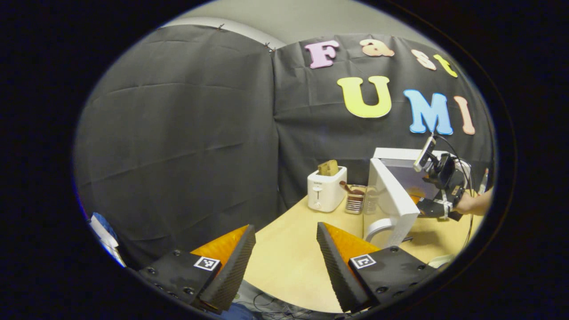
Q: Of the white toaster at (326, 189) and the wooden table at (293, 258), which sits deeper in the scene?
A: white toaster
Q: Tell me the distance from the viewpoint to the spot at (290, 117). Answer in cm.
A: 95.9
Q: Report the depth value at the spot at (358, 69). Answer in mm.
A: 664
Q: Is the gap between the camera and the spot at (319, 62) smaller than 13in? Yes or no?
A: no
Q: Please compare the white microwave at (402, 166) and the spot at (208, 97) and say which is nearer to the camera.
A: white microwave at (402, 166)
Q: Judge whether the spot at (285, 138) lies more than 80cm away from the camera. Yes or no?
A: yes
